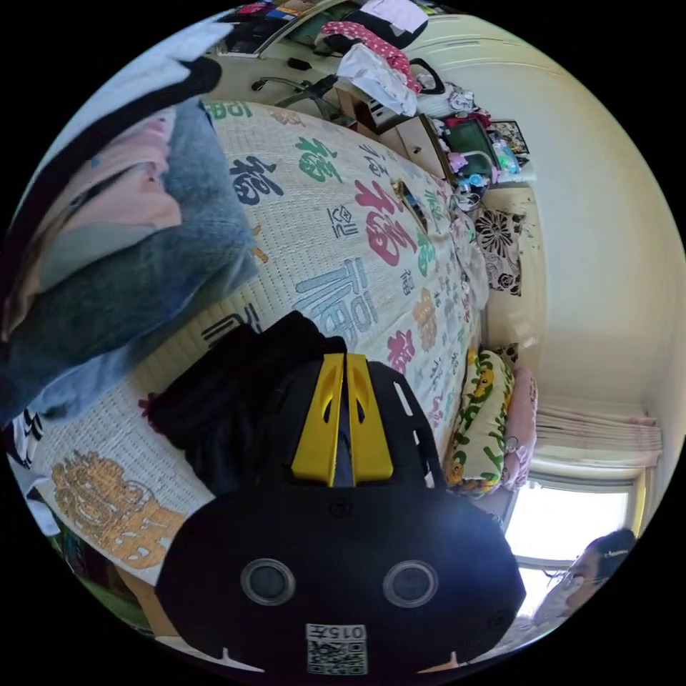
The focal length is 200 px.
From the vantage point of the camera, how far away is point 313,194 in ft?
0.910

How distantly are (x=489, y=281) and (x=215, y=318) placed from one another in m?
1.725

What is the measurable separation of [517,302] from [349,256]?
174.9 cm

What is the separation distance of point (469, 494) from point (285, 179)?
1801 millimetres

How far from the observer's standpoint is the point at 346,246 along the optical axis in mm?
334

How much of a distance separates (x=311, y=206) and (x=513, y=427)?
1490 millimetres

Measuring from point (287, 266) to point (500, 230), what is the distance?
1595 millimetres

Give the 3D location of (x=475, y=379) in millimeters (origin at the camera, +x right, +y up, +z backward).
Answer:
(832, -195, -1113)

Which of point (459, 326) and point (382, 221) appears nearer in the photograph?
point (382, 221)

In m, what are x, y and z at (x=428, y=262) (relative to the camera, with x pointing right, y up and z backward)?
(0.289, 0.296, -0.623)

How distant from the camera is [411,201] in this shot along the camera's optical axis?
537 millimetres

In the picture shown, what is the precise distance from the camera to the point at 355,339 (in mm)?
368

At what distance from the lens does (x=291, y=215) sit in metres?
0.253

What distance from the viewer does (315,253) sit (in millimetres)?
286

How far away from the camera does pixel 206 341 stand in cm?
19.0

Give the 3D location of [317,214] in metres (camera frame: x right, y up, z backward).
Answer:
(-0.045, 0.220, -0.287)

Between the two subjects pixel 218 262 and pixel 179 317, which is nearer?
pixel 218 262

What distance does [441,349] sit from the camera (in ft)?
2.381

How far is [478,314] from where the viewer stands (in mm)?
1387

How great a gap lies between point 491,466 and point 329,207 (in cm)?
133.2

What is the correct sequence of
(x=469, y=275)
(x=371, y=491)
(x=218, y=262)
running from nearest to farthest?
(x=371, y=491) < (x=218, y=262) < (x=469, y=275)

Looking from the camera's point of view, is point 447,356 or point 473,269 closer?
point 447,356

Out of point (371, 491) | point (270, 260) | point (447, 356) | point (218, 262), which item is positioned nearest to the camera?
point (371, 491)
